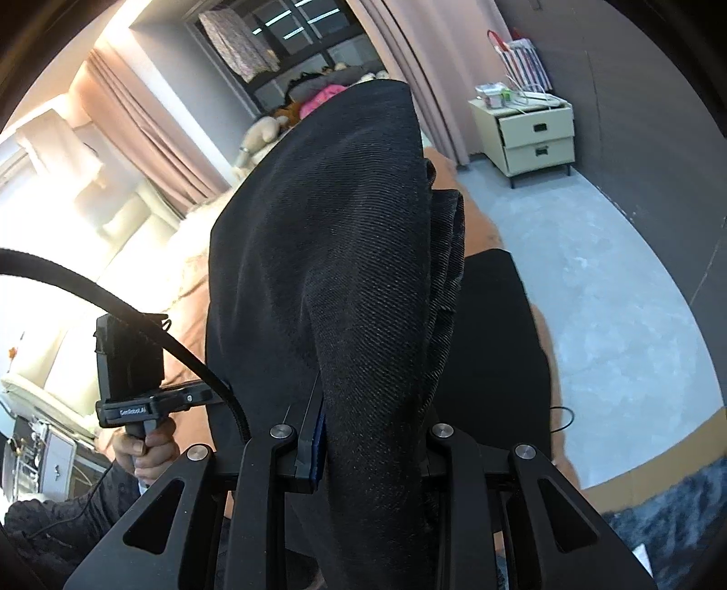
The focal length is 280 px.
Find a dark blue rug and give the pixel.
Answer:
[673, 513]

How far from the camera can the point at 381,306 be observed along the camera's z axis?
0.073 m

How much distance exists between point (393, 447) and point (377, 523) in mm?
29

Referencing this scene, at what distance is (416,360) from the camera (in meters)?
0.072

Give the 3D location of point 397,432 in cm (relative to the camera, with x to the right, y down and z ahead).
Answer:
(0.9, 3.2, 6.9)

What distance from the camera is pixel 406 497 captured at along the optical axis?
67 millimetres

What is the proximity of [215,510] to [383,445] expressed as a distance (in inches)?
2.01

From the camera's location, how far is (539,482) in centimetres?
5.4

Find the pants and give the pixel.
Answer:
(346, 254)

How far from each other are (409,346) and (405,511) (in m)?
0.050

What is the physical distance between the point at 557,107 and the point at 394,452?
1.639 metres

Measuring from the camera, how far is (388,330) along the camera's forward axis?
0.236 ft

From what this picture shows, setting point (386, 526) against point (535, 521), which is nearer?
point (535, 521)

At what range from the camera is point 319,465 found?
73 millimetres

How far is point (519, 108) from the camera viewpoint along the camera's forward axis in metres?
0.977

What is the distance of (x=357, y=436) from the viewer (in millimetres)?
72

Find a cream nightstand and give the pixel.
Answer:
[532,132]

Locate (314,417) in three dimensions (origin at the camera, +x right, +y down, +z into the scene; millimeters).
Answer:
(-15, 36, 86)
